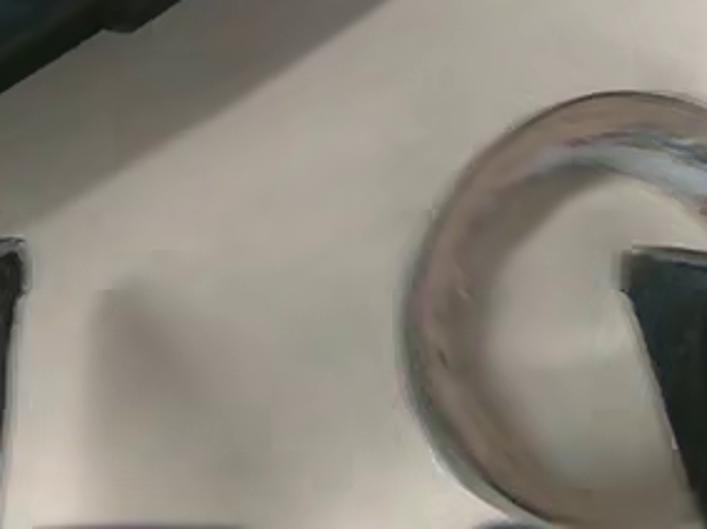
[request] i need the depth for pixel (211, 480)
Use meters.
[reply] 0.118 m
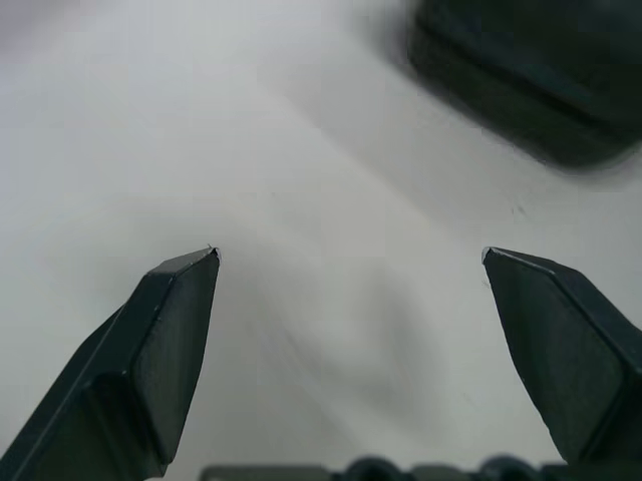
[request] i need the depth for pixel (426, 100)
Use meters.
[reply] 0.190 m
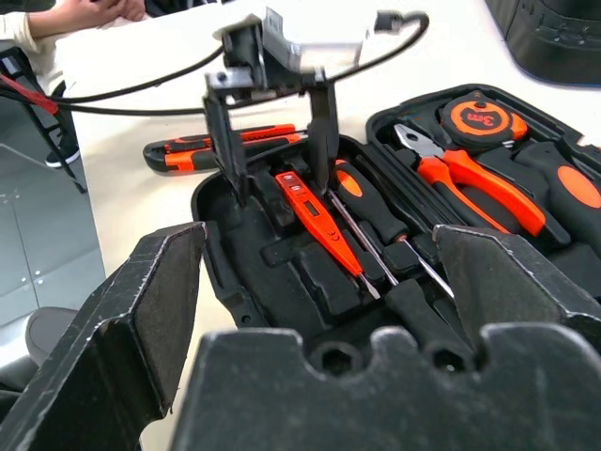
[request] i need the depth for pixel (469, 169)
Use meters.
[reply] 0.267 m
